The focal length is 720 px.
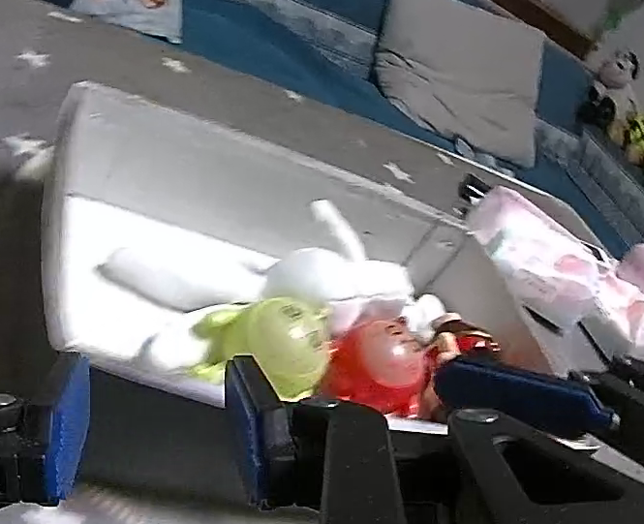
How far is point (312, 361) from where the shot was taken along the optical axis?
323mm

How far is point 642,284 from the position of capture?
2.248 feet

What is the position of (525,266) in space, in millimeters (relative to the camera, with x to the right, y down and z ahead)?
(175, 6, 599)

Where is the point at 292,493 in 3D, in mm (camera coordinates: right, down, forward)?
(-3, 37, 111)

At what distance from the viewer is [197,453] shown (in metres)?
0.26

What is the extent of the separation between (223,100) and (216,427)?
416 millimetres

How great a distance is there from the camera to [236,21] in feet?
6.09

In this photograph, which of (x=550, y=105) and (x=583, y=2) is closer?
(x=550, y=105)

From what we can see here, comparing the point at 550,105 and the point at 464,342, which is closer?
the point at 464,342

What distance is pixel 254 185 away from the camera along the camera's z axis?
0.42 m

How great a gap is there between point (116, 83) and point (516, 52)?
1.95m

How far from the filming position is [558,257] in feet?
2.00

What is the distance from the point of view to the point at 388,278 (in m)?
0.42

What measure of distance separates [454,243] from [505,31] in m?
1.91

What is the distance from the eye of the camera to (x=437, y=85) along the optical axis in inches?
83.76

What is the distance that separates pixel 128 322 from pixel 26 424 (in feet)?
0.78

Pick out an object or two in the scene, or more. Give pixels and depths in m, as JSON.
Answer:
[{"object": "white box", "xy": [153, 146], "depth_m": 0.383}, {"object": "pink packet", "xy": [560, 267], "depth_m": 0.607}, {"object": "red toy", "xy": [376, 369], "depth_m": 0.353}, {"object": "green toy", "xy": [274, 335], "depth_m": 0.320}, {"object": "white plush rabbit", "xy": [332, 277], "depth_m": 0.379}]

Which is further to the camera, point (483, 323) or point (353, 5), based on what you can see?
point (353, 5)
